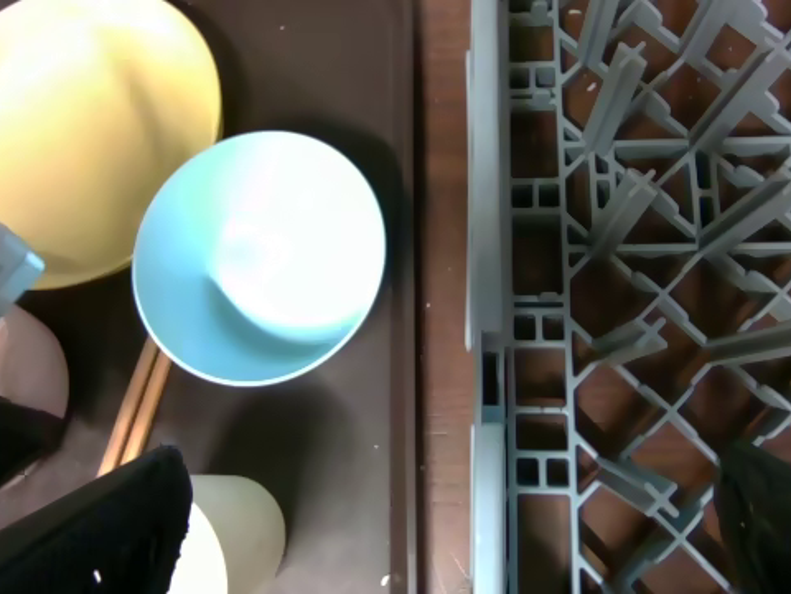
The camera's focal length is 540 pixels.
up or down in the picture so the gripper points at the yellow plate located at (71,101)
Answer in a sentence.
It's up.

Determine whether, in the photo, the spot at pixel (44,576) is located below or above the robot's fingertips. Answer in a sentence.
In the photo, the spot at pixel (44,576) is below the robot's fingertips.

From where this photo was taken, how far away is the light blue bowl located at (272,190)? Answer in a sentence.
I'd estimate 11 in.

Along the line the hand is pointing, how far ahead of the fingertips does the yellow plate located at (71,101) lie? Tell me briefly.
10 in in the pointing direction.

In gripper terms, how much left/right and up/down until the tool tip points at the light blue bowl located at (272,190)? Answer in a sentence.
Correction is 4 in to the left and 0 in up.

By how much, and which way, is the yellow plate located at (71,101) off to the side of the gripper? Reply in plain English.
Roughly 9 in to the left for the yellow plate located at (71,101).

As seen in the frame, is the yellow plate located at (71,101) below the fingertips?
No.

